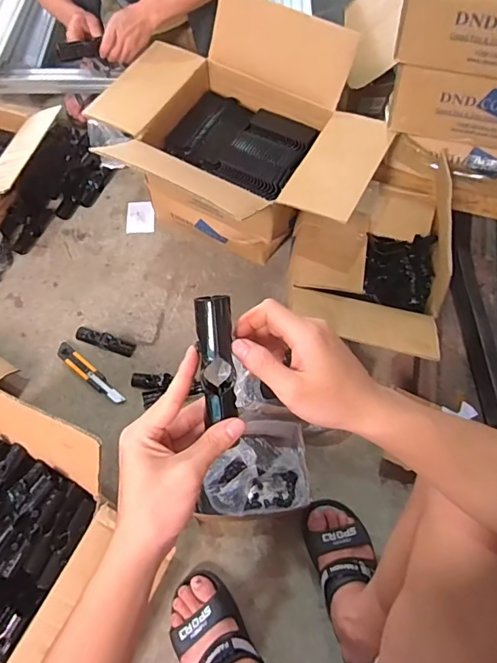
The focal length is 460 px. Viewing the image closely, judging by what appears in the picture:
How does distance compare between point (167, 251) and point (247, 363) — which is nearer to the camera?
point (247, 363)

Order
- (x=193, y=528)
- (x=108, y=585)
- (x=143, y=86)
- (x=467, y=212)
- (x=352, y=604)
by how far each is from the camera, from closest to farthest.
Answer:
1. (x=108, y=585)
2. (x=352, y=604)
3. (x=193, y=528)
4. (x=143, y=86)
5. (x=467, y=212)

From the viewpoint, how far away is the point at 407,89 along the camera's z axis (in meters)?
0.813

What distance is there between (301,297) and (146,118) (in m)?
0.470

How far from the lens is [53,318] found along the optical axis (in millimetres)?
1017

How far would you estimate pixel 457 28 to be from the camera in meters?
0.690

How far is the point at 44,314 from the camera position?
40.20 inches

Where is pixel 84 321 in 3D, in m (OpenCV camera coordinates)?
(-0.358, -0.022, 1.013)

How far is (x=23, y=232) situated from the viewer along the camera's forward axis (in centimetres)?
109.8

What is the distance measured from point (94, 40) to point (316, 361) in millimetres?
923

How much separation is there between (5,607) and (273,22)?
109.1cm

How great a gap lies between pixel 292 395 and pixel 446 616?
0.292 meters

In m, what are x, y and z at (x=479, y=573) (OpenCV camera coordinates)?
(0.217, 0.227, 0.434)

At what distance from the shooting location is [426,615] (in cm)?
46.8

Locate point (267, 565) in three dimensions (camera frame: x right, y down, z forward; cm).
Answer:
(3.3, 40.4, 80.1)

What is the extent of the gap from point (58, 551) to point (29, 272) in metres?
0.637

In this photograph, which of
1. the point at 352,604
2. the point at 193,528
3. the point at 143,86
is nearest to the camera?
the point at 352,604

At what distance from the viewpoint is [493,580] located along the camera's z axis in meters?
0.433

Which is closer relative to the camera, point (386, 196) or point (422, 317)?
point (422, 317)

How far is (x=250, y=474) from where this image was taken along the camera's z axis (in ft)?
2.546

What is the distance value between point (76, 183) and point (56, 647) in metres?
1.048

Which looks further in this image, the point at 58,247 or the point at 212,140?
the point at 58,247

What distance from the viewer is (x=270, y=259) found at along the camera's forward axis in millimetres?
1071
